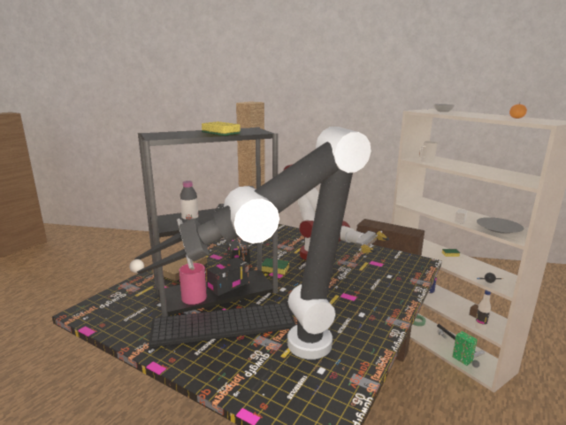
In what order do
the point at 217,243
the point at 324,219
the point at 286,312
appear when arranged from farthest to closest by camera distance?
1. the point at 217,243
2. the point at 286,312
3. the point at 324,219

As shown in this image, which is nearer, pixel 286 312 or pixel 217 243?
pixel 286 312

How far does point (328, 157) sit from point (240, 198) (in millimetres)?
235

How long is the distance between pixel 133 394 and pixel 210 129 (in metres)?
1.636

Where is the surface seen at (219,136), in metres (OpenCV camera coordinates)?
(-0.186, -0.222, 1.159)

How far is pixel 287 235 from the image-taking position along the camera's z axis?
6.239 feet

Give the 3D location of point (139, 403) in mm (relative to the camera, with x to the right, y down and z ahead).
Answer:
(-752, 997, 2063)

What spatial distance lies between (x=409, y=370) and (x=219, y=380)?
5.437ft

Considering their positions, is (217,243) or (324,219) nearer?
(324,219)

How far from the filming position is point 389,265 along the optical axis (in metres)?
1.619

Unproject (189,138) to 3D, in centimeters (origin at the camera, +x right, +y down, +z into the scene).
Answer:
(-26.6, -21.1, 112.5)

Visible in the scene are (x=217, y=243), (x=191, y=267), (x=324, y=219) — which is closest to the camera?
(x=191, y=267)

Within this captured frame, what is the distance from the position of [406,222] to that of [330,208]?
175.4 centimetres

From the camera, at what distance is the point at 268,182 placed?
875mm

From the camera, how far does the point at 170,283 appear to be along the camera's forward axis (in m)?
1.464

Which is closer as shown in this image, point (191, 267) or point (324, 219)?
point (191, 267)

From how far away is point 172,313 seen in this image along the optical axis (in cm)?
127.4

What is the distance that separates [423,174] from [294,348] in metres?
1.811

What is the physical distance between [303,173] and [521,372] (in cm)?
219.9

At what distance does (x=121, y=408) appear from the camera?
2.030 meters

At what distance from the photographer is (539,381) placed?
223.3 centimetres

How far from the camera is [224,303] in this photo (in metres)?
1.342

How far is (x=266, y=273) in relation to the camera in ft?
5.077
